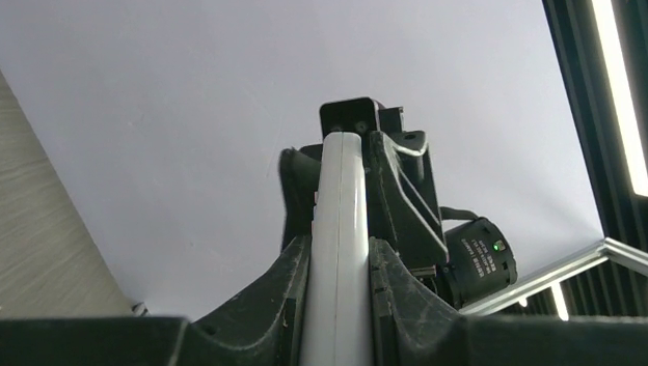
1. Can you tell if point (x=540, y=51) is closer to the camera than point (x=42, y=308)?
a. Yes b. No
b
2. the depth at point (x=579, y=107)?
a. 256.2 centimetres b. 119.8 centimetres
a
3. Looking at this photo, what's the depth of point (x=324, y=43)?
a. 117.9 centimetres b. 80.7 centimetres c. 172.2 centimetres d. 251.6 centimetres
b
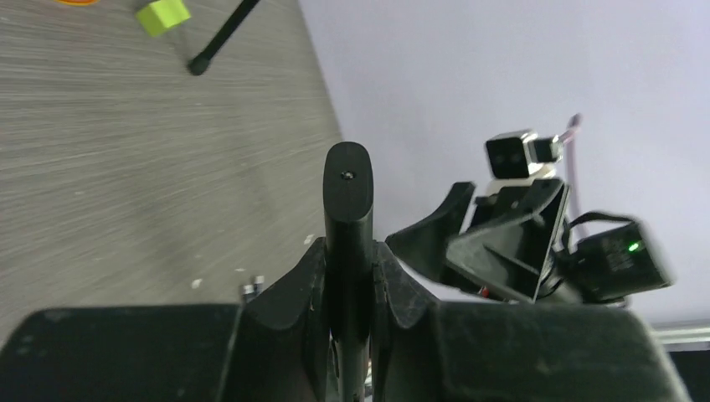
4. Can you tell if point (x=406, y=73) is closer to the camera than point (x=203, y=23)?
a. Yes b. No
b
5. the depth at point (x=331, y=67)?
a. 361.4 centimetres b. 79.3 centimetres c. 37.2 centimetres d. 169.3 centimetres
b
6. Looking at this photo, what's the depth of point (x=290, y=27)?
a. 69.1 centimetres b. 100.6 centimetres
a
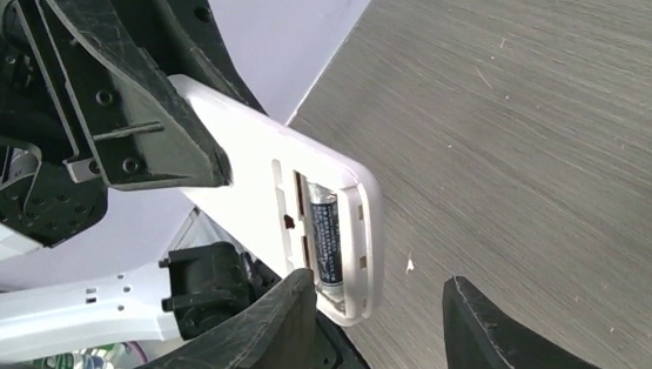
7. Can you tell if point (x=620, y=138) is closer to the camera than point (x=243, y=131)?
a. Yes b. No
b
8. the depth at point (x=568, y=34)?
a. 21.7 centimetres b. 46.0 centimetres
b
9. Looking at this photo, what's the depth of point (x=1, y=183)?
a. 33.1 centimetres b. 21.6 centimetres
a
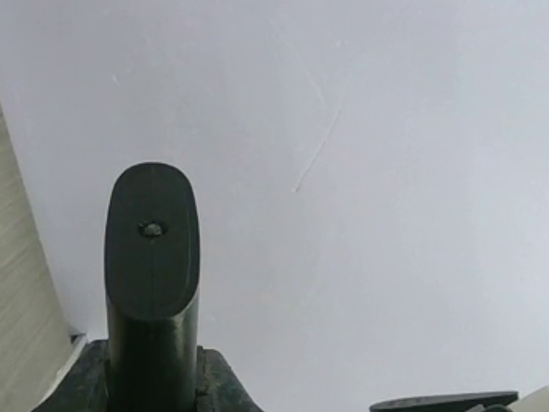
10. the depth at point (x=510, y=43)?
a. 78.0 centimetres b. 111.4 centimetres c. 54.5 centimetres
a
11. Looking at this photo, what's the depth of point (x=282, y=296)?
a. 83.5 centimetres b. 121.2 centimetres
a
